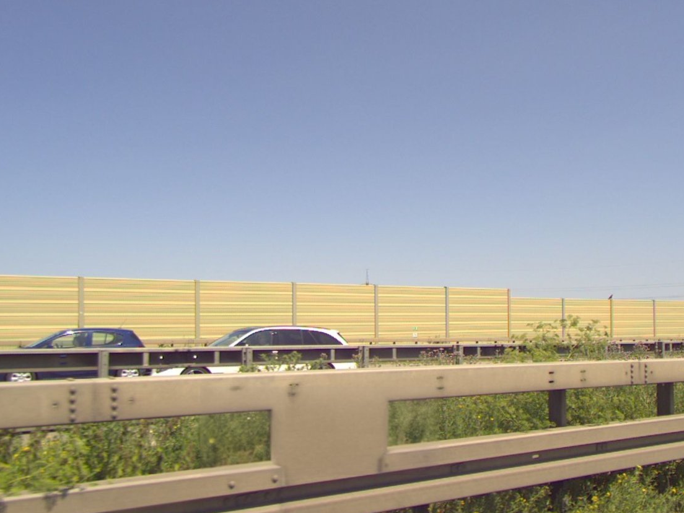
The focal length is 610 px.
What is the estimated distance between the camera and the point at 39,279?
24681 mm

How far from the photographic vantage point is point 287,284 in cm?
3052

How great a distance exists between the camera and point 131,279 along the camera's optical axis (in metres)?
26.6

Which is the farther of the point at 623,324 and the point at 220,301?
the point at 623,324

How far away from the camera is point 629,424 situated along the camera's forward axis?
14.0ft

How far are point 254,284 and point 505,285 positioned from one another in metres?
17.1

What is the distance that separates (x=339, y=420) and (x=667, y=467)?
105 inches

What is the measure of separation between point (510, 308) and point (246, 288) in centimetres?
1787

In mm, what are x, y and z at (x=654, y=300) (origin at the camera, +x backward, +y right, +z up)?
(-46319, 23663, -3251)

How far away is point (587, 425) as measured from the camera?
4.40m

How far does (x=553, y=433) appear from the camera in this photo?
3.89 metres

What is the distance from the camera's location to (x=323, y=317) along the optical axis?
31.5 m

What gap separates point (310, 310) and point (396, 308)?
5460mm

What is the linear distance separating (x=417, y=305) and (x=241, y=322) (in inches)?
423

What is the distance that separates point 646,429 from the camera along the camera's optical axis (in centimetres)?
440

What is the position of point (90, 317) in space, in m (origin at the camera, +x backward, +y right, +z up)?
(-25.57, -10.67, -2.50)

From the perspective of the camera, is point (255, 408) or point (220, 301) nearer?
point (255, 408)

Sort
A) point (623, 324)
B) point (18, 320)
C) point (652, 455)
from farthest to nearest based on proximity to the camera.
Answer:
1. point (623, 324)
2. point (18, 320)
3. point (652, 455)

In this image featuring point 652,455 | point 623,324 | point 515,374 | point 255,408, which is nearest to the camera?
point 255,408

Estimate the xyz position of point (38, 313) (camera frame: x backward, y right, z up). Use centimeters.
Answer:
(-2458, -1237, -226)

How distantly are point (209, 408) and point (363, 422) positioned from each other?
2546 millimetres

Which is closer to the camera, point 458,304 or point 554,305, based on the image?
point 458,304

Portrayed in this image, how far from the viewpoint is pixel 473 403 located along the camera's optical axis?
4885 millimetres
